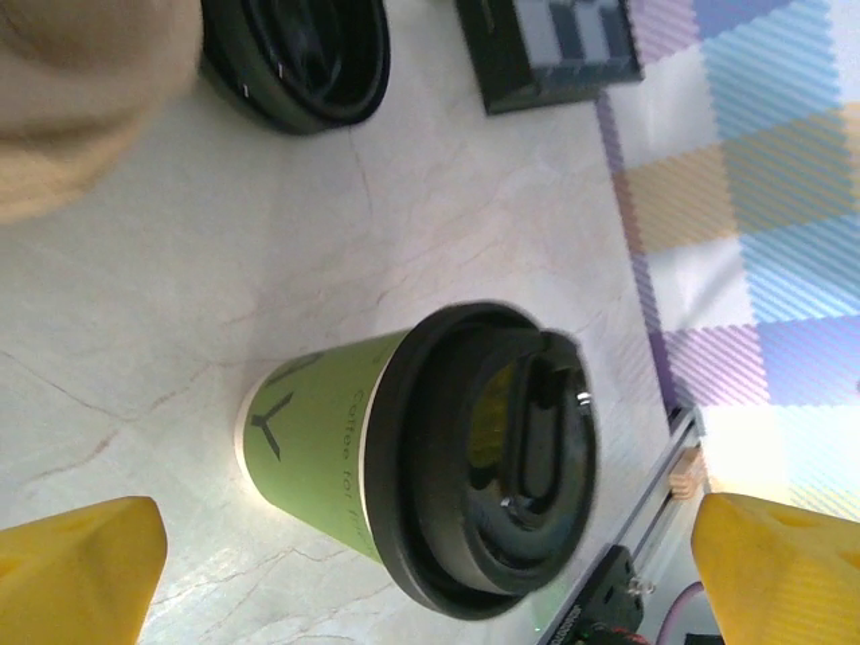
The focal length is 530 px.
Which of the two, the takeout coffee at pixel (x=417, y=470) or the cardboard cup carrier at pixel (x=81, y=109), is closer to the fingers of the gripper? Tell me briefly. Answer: The closer one is the takeout coffee.
